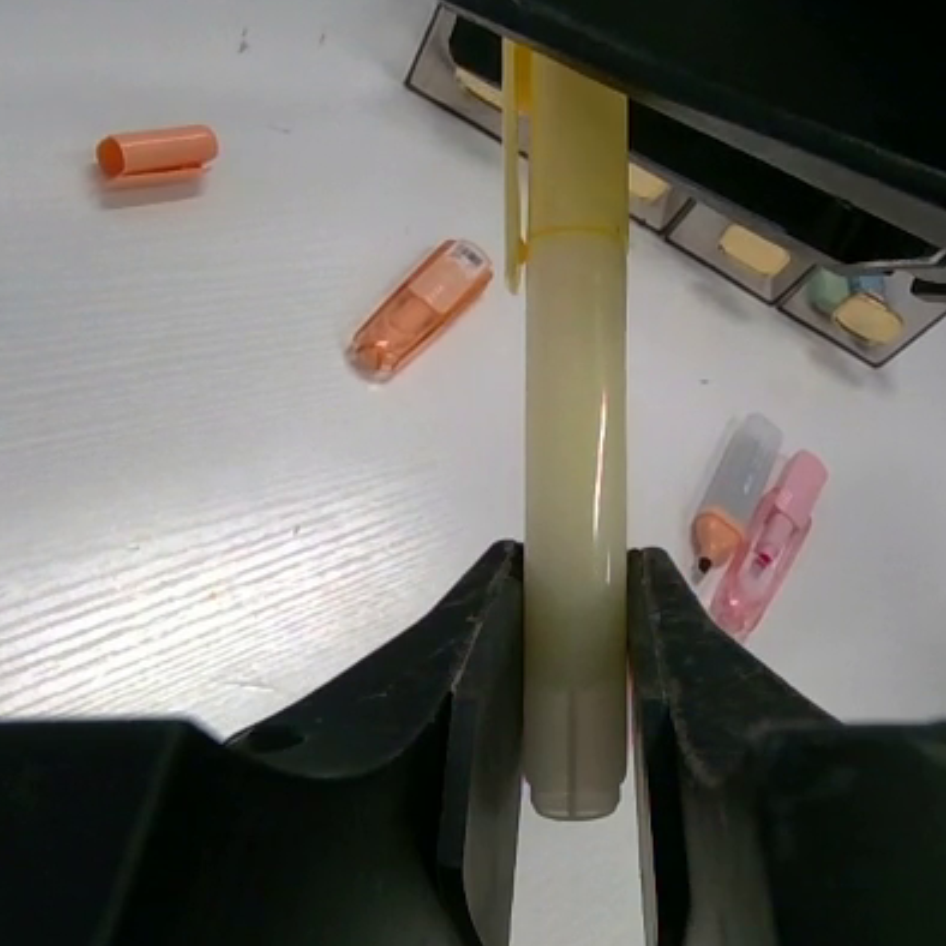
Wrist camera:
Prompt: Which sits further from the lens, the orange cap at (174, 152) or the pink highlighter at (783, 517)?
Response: The pink highlighter.

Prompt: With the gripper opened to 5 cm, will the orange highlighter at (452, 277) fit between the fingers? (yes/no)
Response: Yes.

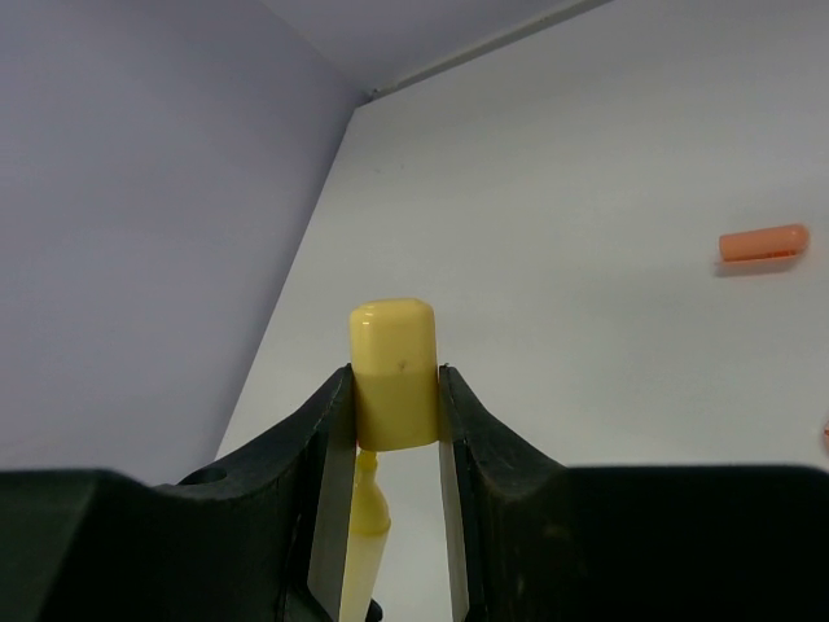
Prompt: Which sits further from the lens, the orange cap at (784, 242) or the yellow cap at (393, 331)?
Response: The orange cap.

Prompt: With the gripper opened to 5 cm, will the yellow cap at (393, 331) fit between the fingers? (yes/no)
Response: Yes.

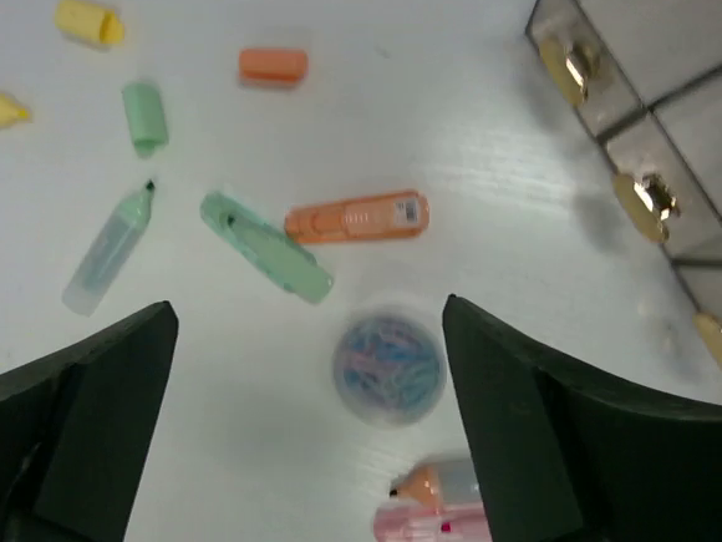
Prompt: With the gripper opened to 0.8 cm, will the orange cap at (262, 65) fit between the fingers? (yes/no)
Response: No.

